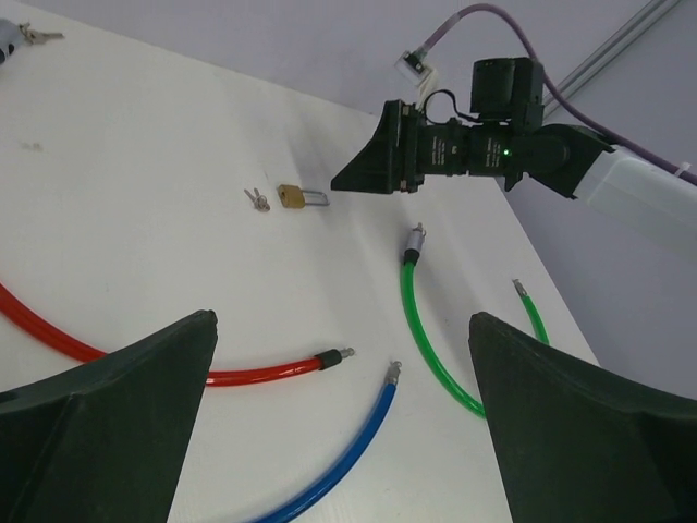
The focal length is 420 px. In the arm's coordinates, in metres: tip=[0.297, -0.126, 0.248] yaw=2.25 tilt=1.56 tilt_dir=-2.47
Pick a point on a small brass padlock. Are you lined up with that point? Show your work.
Small brass padlock: pixel (294, 196)
Spot straight below the gripper: (165, 467)
Error right in the image ≈ 0.065 m
Error up in the image ≈ 0.313 m
Image right, in the arm's axes = (cos(yaw), sin(yaw)) = (cos(2.25), sin(2.25)) = (-0.628, 0.778)
Image up, in the arm's axes = (-sin(yaw), cos(yaw)) = (-0.778, -0.628)
Move = error right × image right + error up × image up = 0.065 × (-0.628, 0.778) + 0.313 × (-0.778, -0.628) = (-0.284, -0.146) m
Goal = tip + move = (0.297, -0.126) + (-0.284, -0.146) = (0.013, -0.272) m
Length of the move = √((-0.284)² + (-0.146)²) = 0.319 m
Lined up (within 0.02 m)? 0.319 ≥ 0.02, so no
